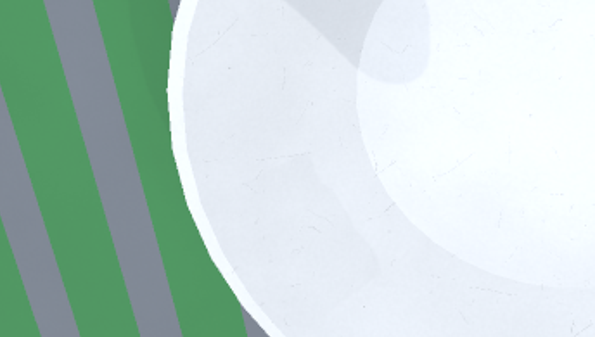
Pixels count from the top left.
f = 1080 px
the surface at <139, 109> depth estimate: 23.4cm
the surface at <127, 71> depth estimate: 23.0cm
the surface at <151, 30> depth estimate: 22.4cm
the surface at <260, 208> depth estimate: 21.4cm
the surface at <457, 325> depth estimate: 22.3cm
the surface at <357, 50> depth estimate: 20.8cm
